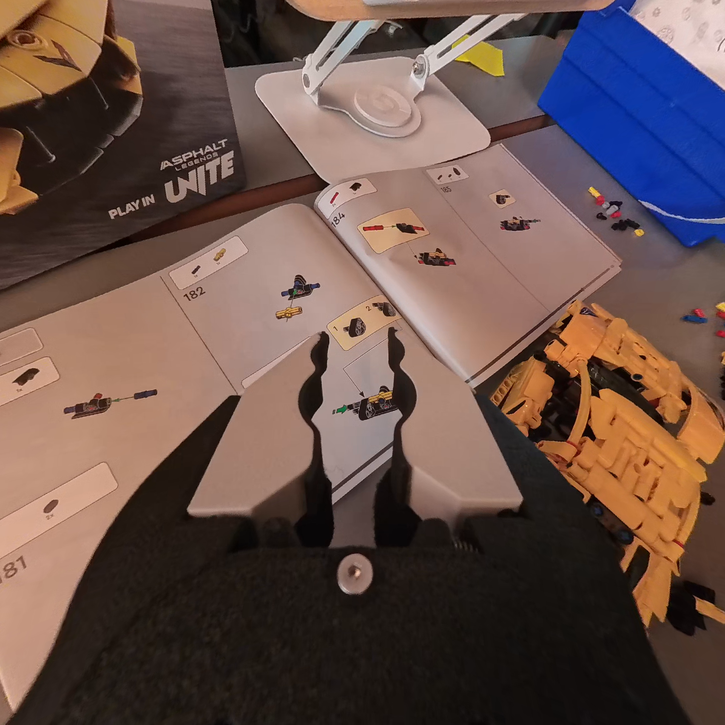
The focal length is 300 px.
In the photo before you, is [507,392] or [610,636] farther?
[507,392]

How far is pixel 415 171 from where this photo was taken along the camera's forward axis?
0.940 ft

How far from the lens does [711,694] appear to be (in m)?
0.185

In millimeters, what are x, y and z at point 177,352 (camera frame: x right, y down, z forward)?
(-116, -6, 191)

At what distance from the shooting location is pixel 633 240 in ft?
1.112

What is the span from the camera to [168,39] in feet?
0.510

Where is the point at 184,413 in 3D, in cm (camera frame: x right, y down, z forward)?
(-10.5, 3.0, 17.9)

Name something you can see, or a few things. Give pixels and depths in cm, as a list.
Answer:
- bright blue bin (635,118): 33.2 cm
- yellow-and-black model car (612,439): 15.8 cm

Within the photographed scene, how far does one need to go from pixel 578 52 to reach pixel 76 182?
50.6 centimetres

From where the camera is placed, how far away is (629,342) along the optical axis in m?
0.224

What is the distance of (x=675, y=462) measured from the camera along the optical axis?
0.162 meters

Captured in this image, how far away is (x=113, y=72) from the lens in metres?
0.150

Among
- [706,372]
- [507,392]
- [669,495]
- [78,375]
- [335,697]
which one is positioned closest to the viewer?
[335,697]

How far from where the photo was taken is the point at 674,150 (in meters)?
0.320

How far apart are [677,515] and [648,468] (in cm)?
2.6

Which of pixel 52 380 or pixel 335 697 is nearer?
pixel 335 697

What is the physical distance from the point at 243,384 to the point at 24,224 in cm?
14.6

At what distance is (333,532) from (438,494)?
13.3cm
